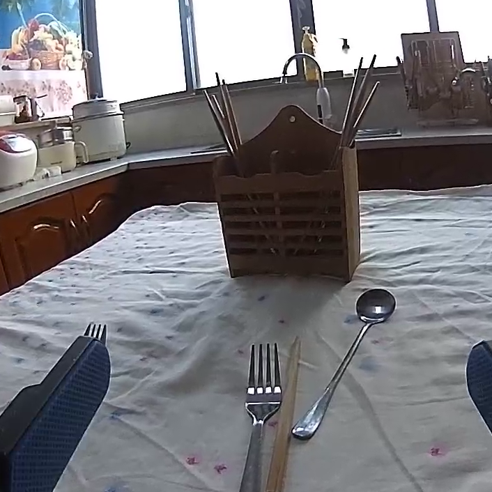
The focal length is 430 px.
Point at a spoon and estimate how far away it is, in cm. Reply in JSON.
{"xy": [375, 304], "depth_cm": 36.2}
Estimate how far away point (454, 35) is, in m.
1.709
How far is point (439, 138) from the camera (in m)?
1.377
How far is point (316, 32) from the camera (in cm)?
207.2
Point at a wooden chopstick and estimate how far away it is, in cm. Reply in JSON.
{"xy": [278, 465], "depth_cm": 20.6}
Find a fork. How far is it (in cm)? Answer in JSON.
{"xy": [263, 389], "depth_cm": 27.6}
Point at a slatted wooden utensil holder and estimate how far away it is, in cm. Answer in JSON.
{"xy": [286, 198], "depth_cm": 45.2}
